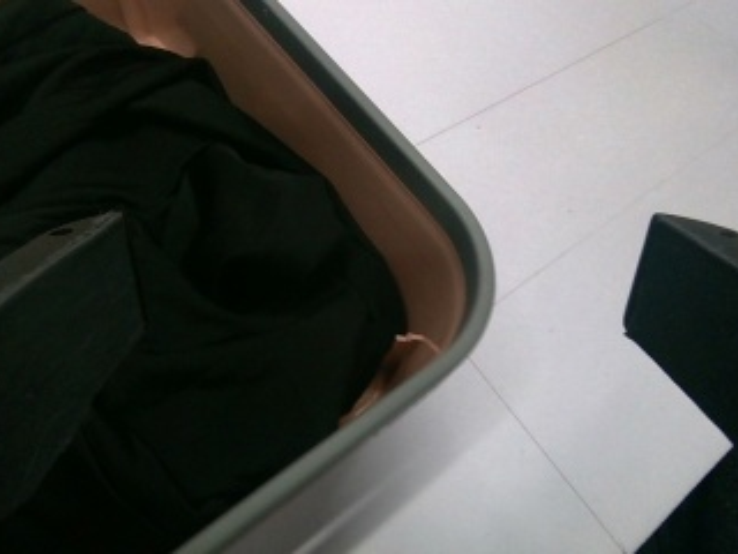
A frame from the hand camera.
The Euclidean distance from the pink-walled bin at x=460, y=248 to the spot at pixel x=473, y=139 measures 5.8 inches.
Comparing how far the spot at pixel x=725, y=28 and the pink-walled bin at x=460, y=248 are from the camera, the nearer is the pink-walled bin at x=460, y=248.
Along the camera's viewing axis, the spot at pixel x=695, y=137 is 11.9 inches out.
